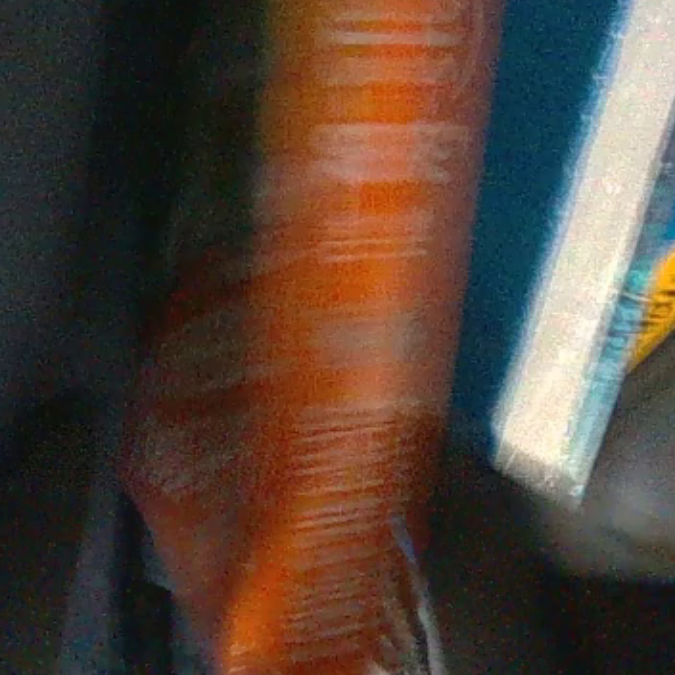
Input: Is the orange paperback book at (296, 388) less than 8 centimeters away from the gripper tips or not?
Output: yes
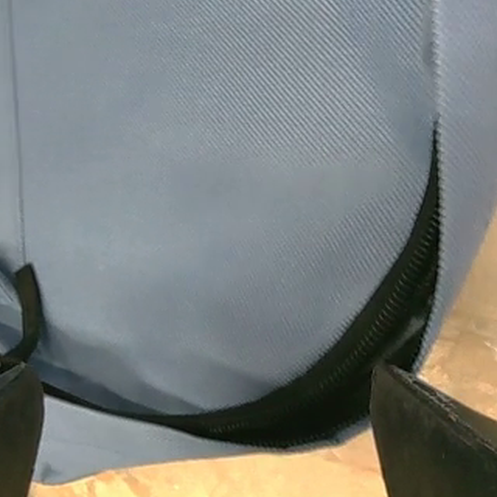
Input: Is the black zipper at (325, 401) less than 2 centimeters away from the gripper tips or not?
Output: no
